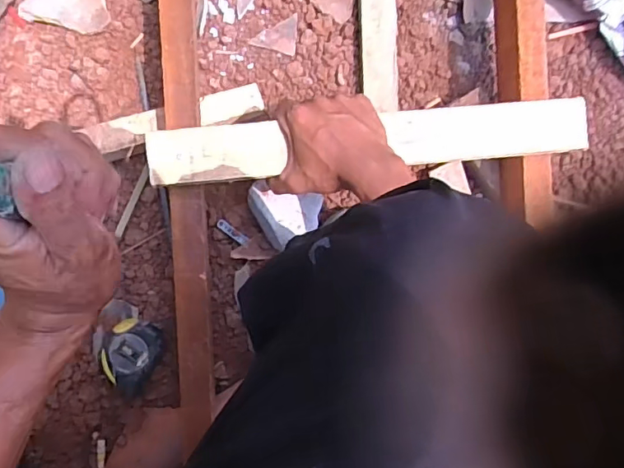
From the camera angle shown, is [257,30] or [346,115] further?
[257,30]

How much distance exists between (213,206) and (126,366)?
0.213m

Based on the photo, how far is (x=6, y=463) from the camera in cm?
25.9

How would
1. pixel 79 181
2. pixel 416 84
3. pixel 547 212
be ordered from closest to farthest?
pixel 79 181, pixel 547 212, pixel 416 84

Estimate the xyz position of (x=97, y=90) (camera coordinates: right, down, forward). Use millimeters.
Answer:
(-269, -181, 632)

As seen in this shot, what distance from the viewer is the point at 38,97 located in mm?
619

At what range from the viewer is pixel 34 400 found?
266 millimetres

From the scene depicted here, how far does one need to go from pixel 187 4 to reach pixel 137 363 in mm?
398

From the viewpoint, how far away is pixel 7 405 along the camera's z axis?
10.12 inches

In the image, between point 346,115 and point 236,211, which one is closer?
point 346,115

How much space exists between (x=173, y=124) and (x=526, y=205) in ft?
1.319

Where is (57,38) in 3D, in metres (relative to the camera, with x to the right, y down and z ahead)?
(-0.314, -0.242, 0.617)

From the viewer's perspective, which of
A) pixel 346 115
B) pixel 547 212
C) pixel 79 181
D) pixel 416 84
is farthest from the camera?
pixel 416 84

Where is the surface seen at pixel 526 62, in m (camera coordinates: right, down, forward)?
(0.237, -0.191, 0.595)

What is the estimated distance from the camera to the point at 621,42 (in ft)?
2.219

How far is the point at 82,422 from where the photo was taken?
0.608m

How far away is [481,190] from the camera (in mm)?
676

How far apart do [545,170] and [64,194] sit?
0.532 metres

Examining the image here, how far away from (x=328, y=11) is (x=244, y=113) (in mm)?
175

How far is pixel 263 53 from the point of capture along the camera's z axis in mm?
658

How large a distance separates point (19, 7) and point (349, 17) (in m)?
0.408

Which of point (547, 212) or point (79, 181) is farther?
point (547, 212)

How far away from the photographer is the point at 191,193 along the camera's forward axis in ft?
1.787
